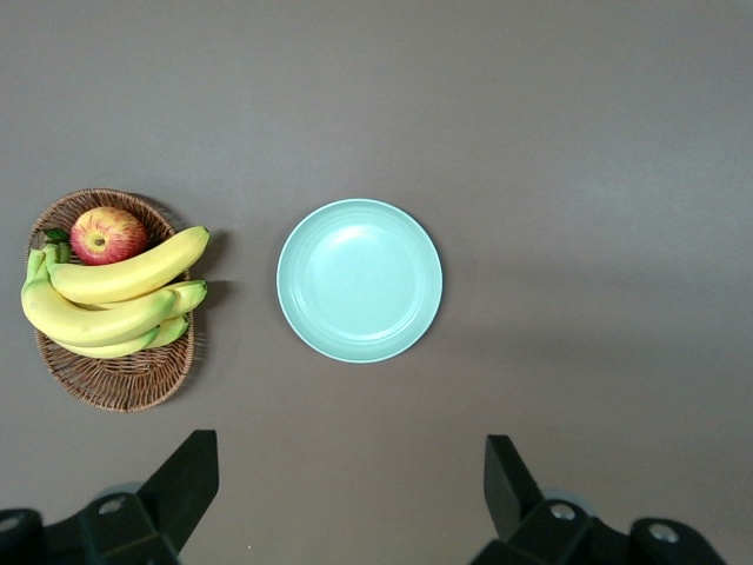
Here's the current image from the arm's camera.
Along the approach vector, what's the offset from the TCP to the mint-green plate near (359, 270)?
40.7 centimetres

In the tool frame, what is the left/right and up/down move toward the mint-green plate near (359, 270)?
left: 1.6 centimetres and up: 4.8 centimetres

